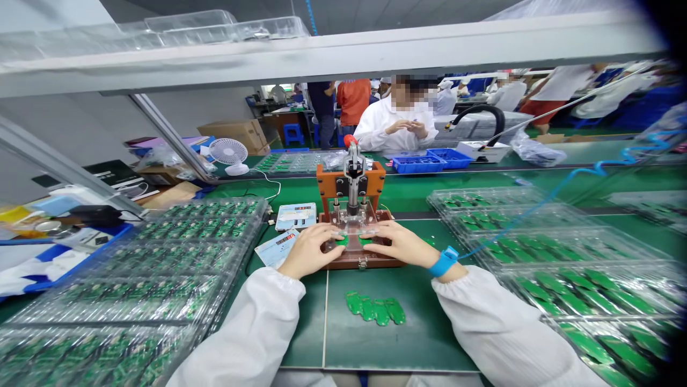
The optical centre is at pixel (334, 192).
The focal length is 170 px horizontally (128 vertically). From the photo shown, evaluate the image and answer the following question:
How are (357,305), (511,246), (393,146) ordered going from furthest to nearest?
(393,146) → (511,246) → (357,305)

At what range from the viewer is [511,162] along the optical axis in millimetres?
850

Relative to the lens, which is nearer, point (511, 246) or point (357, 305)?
point (357, 305)

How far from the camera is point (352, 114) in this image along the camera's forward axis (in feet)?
7.659

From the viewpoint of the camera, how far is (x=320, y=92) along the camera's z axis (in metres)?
2.227

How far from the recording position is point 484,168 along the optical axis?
0.842 meters

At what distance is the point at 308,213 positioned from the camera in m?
0.523

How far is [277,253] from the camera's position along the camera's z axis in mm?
409

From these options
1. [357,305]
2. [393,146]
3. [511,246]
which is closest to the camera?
[357,305]

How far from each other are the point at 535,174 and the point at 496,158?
193 mm

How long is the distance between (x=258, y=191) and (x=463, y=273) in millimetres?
717

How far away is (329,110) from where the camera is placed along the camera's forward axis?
243.3cm

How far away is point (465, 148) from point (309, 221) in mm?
913

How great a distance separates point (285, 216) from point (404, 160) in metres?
0.677

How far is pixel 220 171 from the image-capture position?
937 millimetres

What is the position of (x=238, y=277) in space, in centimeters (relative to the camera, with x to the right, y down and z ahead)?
(-21.5, 25.4, 37.9)

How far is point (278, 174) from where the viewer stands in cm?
83.4

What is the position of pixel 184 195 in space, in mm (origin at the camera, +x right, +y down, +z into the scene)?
(-678, 14, 764)

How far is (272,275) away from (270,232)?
0.251 m

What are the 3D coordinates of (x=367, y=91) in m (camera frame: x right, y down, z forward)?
(0.411, -1.674, 2.082)

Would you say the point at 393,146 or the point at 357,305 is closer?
the point at 357,305

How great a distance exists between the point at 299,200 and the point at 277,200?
9.0 cm
